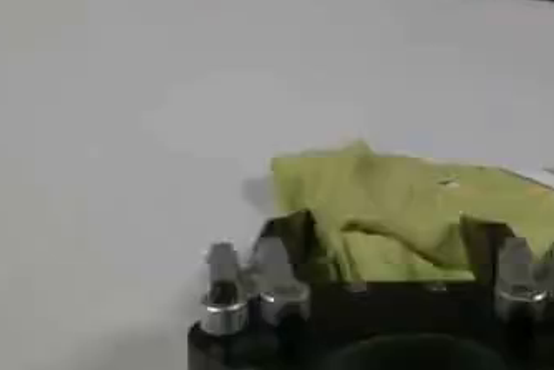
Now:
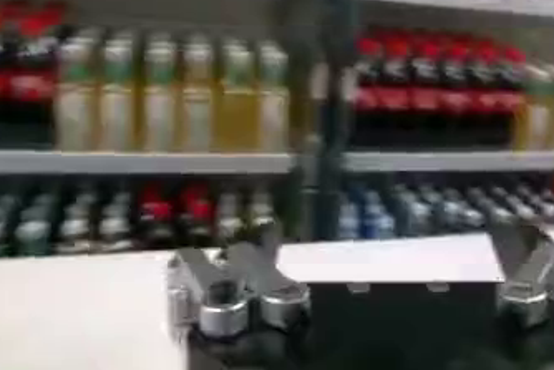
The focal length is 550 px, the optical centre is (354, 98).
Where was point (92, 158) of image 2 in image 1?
out of view
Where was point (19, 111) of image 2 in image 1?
out of view
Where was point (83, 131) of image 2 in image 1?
out of view
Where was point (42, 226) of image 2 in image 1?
out of view
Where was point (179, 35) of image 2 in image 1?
out of view
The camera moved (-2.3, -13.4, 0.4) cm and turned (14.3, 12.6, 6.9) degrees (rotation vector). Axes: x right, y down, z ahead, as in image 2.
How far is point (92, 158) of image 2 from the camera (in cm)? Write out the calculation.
Same point in image 1: out of view, so can't triangulate
Estimated depth: about 99.8 cm
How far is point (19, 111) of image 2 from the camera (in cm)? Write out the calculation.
Same point in image 1: out of view, so can't triangulate
Estimated depth: about 98.7 cm
